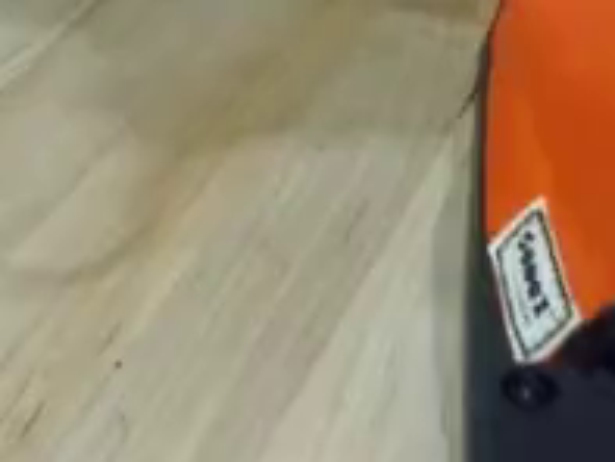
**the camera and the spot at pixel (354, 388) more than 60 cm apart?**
No

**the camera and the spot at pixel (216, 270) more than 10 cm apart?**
Yes

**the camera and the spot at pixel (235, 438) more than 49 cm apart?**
No

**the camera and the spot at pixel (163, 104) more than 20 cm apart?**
Yes

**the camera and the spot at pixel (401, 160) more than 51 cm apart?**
No

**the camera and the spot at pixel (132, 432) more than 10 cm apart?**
Yes

